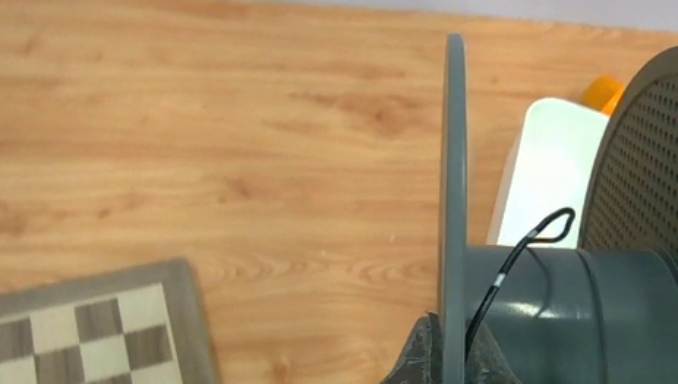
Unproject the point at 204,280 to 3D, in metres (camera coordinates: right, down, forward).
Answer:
(-0.110, 0.075, 0.555)

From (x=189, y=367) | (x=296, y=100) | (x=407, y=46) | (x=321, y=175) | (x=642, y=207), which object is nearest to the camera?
(x=642, y=207)

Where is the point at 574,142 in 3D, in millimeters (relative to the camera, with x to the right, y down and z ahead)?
(236, -51, 615)

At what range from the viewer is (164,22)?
70.4 cm

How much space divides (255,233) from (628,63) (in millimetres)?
486

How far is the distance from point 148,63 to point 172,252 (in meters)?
0.209

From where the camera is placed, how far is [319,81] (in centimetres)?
68.0

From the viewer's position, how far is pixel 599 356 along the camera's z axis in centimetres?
14.7

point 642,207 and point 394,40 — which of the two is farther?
point 394,40

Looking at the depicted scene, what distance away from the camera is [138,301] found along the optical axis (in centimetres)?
51.6

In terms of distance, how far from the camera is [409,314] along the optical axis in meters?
0.547

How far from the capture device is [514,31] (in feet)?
2.437

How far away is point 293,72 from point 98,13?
0.650 feet

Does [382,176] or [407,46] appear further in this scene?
[407,46]

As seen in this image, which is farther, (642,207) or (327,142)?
(327,142)

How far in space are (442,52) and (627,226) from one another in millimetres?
556

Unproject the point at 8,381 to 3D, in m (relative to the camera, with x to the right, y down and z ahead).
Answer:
(-0.228, 0.134, 0.479)

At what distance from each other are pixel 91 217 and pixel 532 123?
400 mm

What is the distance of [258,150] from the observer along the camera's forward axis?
62.8 cm

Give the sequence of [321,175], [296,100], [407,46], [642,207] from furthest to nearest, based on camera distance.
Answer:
[407,46] → [296,100] → [321,175] → [642,207]

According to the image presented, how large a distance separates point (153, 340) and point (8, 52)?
13.17 inches

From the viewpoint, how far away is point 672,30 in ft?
2.520

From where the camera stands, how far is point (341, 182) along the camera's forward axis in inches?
24.23
